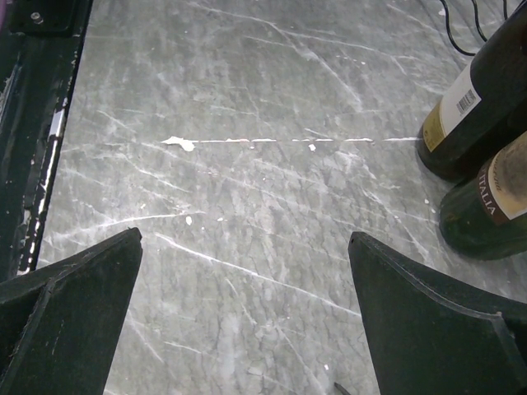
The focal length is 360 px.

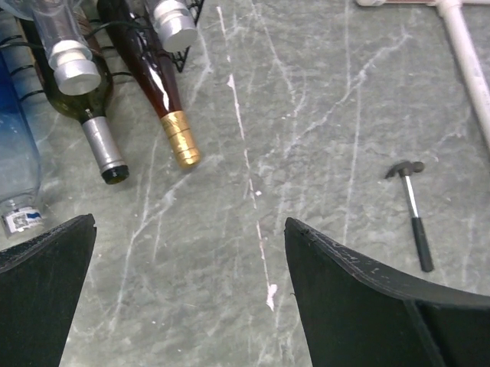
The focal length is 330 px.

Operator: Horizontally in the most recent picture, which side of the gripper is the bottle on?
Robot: Left
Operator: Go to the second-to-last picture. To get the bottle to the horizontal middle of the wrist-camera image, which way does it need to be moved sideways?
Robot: Left
